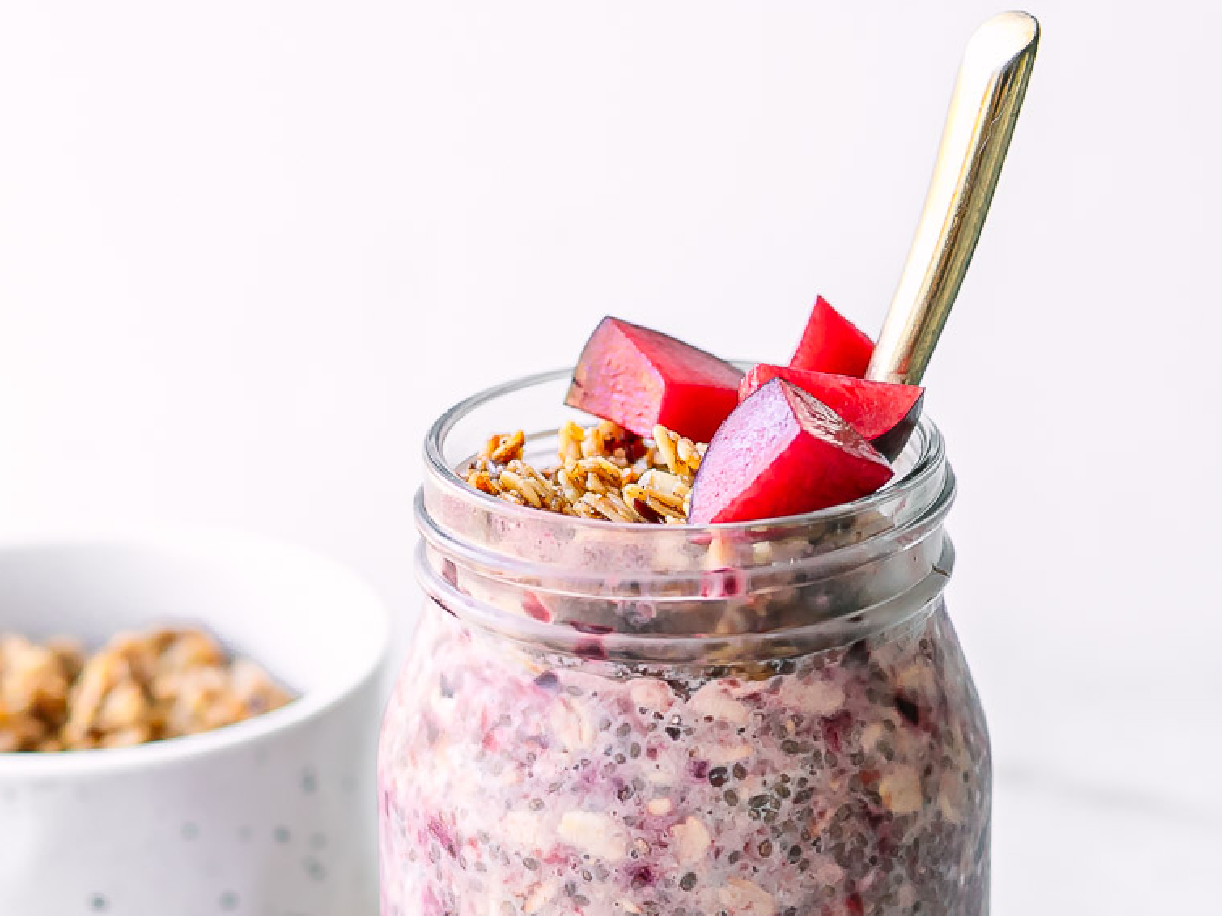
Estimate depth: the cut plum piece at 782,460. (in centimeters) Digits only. 44.6
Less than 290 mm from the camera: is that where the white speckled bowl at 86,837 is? No.
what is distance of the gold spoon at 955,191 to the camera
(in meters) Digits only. 0.461
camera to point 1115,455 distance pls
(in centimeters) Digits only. 73.9
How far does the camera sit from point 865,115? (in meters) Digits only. 0.691
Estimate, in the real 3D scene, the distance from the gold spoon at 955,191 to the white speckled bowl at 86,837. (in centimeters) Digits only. 19.0
